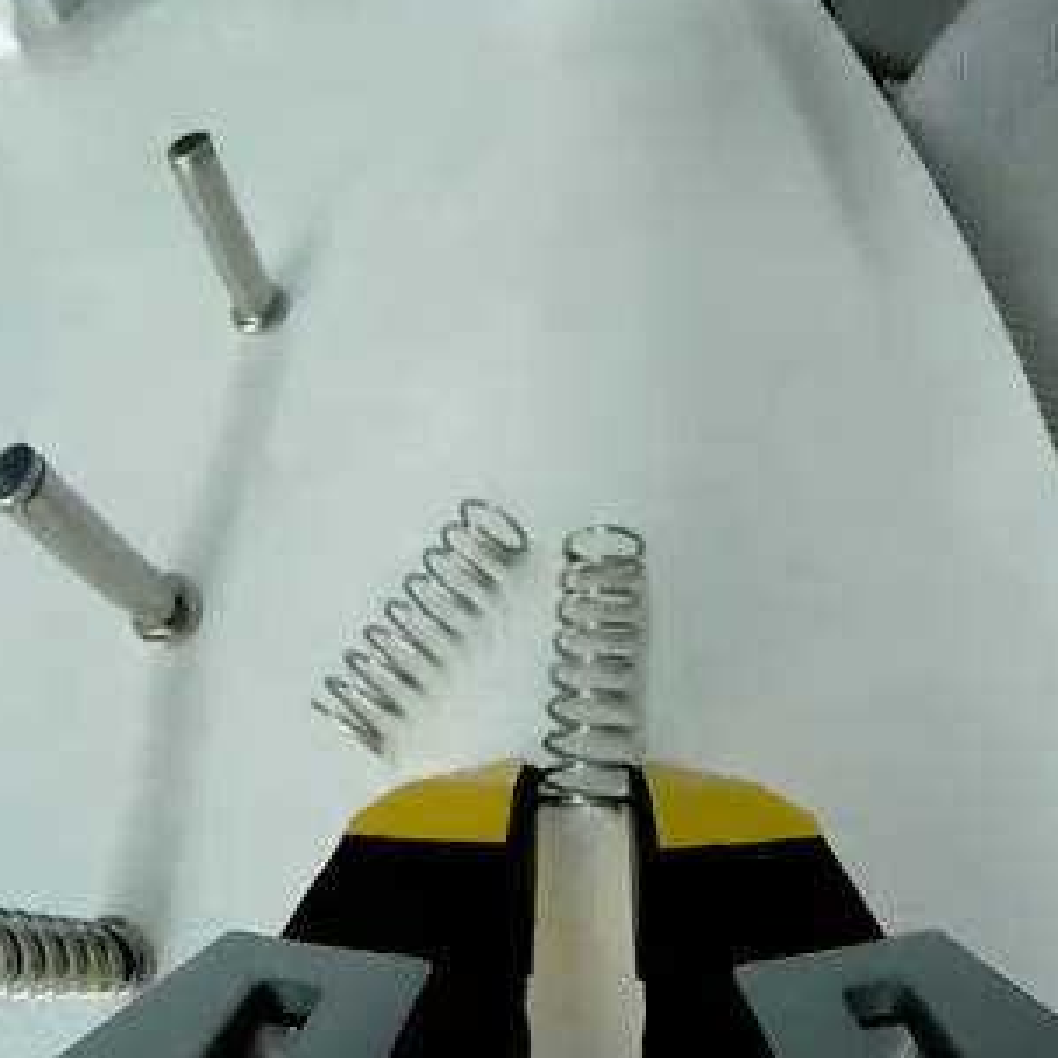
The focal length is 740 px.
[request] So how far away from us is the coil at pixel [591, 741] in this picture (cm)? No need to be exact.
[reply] 13
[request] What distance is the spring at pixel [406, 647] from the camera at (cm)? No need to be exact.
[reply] 14
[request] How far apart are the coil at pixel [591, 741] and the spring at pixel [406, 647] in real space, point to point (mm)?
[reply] 40
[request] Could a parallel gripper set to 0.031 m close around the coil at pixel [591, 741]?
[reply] Yep.
